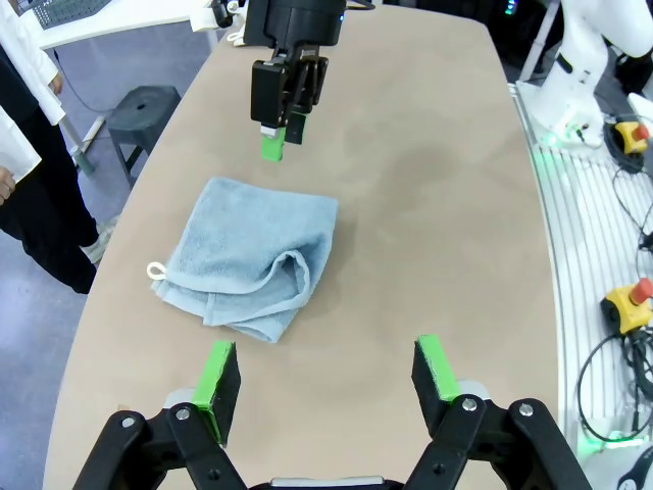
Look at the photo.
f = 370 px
Question: I'd like to know the distance between the surface at (179, 28) and the small white loop tag @ (155, 272).
Answer: 2762 millimetres

Question: Depth to the small white loop tag @ (155, 272), please.
Answer: 433 millimetres

Question: Please report the distance between the lens and the surface at (179, 28).
Answer: 2354 millimetres

Question: How far back from the lens is the surface at (561, 242)?
Answer: 613 millimetres

Question: I'd like the distance from the camera to the surface at (417, 214).
Answer: 471 millimetres

